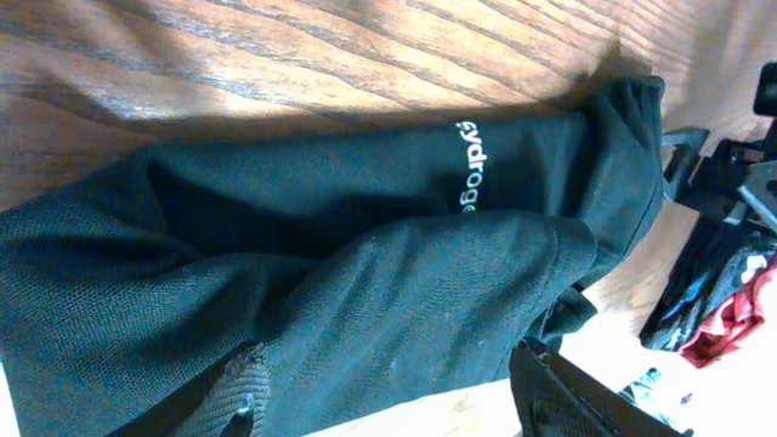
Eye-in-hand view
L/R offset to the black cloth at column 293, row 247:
3.9 cm left.
